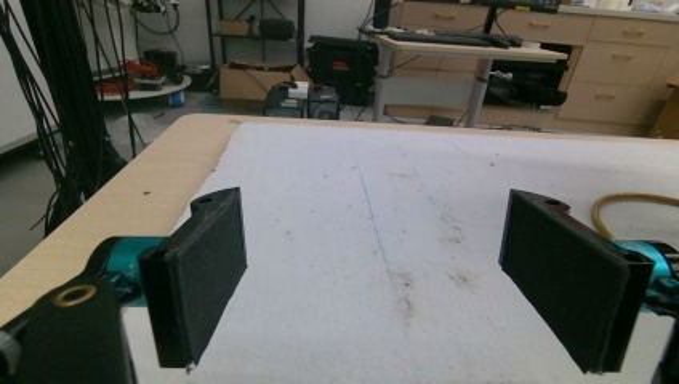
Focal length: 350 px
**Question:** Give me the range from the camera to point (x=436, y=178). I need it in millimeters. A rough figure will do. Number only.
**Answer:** 330

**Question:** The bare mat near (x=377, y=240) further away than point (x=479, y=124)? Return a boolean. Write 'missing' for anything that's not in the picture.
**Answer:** false

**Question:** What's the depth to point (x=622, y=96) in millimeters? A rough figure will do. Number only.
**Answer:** 2640

